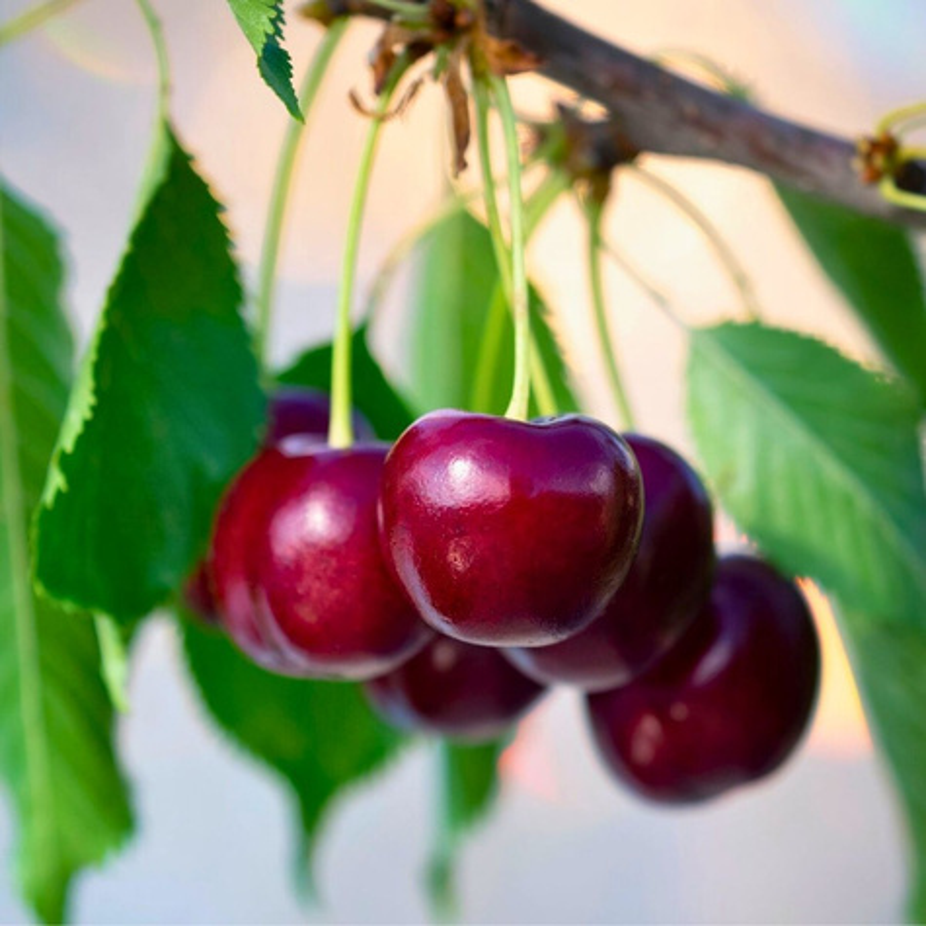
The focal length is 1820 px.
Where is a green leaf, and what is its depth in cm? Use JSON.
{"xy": [153, 410], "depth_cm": 19.2}
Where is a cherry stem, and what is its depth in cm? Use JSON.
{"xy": [347, 270], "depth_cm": 19.0}
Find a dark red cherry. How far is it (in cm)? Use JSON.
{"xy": [509, 523], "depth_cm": 15.8}
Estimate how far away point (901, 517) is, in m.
0.210
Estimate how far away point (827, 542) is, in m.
0.210
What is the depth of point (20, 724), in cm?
22.1
